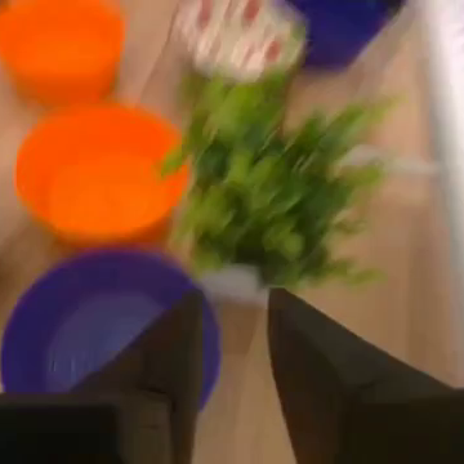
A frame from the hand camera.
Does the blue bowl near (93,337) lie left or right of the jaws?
Left.
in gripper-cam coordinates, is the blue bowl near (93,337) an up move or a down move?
Down.
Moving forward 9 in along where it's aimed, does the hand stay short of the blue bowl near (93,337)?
No.
